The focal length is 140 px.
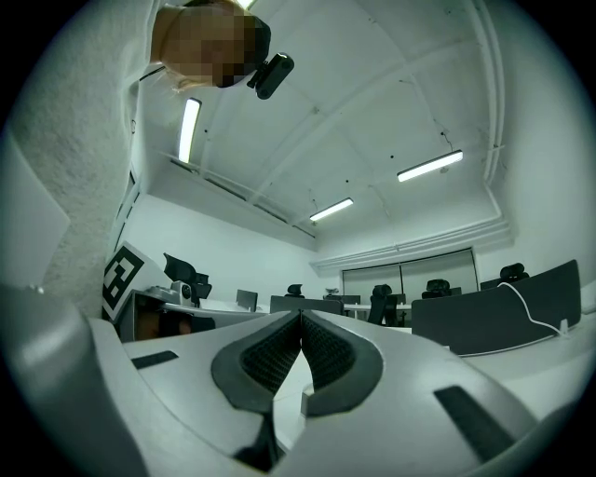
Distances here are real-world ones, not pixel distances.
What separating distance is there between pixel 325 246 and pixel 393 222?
229.1cm

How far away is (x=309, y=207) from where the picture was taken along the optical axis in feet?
13.364

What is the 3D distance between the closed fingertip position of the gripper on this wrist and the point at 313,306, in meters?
0.892

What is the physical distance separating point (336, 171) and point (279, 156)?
4.071ft

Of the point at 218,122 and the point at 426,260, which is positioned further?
the point at 426,260

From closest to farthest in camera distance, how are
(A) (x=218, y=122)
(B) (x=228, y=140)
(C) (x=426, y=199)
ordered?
(A) (x=218, y=122) → (B) (x=228, y=140) → (C) (x=426, y=199)

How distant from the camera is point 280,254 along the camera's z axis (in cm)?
395.1

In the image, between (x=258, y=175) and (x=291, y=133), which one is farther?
(x=258, y=175)

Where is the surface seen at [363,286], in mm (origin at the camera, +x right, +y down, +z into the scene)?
(1831, 1380, 3824)

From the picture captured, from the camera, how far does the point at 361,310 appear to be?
9.873ft

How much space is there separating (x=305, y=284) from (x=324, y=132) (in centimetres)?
389.2

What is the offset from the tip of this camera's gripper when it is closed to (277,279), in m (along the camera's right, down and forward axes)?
(-0.648, 1.021, 3.515)

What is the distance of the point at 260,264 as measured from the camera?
3.444 metres

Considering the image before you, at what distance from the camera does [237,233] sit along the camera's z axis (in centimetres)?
329.4

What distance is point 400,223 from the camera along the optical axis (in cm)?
301.8

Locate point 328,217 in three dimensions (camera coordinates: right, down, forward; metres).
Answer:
(0.837, -0.698, 4.311)

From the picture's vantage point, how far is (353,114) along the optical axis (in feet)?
5.498

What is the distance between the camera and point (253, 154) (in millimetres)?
2548

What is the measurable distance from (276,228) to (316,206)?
53.25 inches

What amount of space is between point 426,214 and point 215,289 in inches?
194.29

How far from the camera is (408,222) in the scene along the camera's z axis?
2876 millimetres

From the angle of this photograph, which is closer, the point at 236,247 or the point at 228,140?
the point at 228,140

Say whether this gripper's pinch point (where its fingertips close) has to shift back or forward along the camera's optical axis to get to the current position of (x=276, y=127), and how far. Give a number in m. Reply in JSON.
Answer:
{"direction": "forward", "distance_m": 1.917}

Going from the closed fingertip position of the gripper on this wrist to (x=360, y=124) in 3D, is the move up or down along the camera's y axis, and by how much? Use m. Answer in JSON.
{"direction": "up", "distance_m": 1.941}

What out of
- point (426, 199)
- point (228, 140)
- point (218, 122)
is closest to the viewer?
point (218, 122)

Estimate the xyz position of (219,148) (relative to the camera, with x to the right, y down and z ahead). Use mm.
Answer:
(-1727, -1916, 2384)

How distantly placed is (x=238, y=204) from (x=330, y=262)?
3145mm
